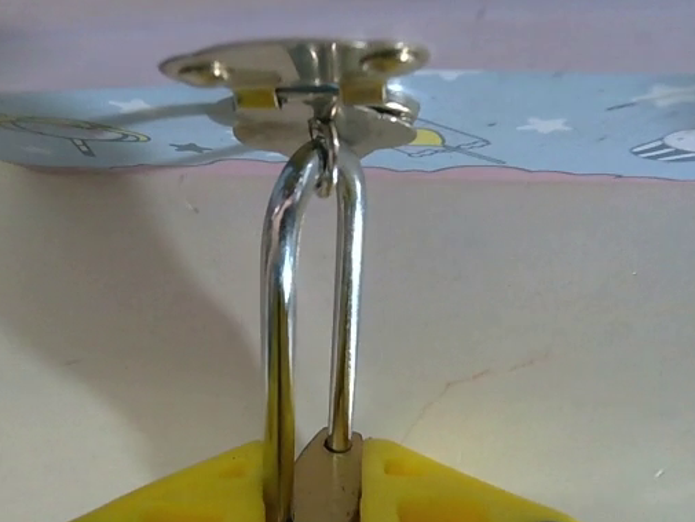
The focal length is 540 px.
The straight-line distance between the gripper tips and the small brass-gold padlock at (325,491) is 0.4 in.
